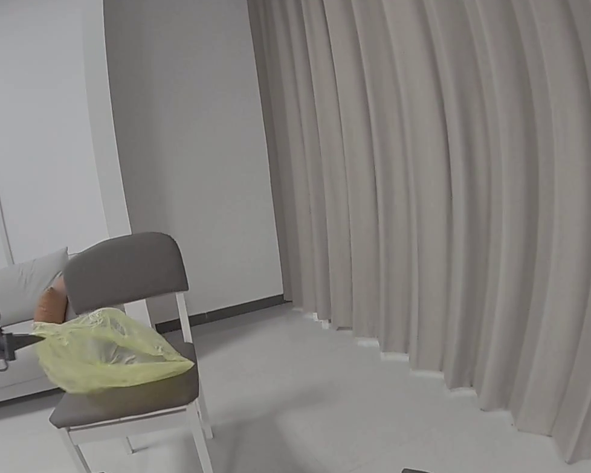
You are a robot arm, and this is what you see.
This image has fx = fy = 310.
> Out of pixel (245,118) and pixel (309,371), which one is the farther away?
Pixel (245,118).
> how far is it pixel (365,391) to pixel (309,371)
0.33 meters.
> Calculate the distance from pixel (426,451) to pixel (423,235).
0.83 meters.
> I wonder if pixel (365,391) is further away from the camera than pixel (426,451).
Yes.
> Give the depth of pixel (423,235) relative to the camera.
1.30 meters.
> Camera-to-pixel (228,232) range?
2.41 meters.
